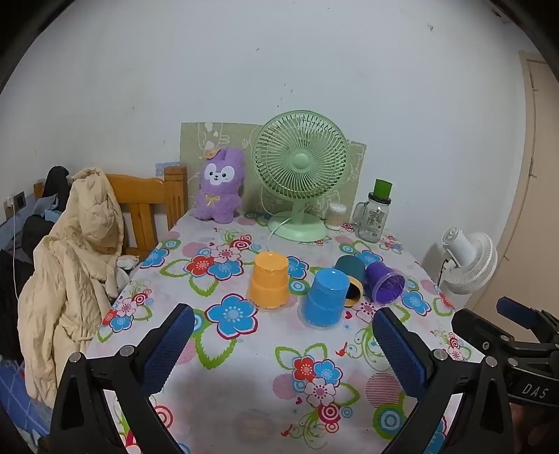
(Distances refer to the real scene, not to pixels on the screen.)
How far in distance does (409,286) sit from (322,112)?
21.40 inches

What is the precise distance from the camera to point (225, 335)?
11.22 inches

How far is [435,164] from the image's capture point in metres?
0.636

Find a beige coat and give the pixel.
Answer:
(80, 262)

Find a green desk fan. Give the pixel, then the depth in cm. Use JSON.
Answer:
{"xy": [300, 175], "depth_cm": 44.6}

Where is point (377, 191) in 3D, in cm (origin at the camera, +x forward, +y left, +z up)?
(56.4, -27.4, 15.3)

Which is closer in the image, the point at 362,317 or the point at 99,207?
the point at 362,317

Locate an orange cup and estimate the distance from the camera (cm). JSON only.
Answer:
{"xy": [269, 284], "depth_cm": 31.7}

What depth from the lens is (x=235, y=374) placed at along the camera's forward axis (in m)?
0.232

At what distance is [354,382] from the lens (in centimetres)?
23.3

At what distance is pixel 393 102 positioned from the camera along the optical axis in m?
0.530

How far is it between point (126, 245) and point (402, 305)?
94.5 cm

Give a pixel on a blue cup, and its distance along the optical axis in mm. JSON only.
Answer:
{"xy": [325, 297], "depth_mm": 288}

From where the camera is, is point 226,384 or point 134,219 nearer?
point 226,384

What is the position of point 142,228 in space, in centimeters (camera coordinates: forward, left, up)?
(66.6, 50.8, 5.8)

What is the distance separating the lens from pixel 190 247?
47.2 centimetres

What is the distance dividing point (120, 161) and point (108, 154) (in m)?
0.070

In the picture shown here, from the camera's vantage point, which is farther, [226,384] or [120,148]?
[120,148]

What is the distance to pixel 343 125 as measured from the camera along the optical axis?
22.79 inches

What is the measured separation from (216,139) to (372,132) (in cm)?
49.9

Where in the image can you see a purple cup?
(385, 281)

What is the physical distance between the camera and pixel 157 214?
2.211 feet
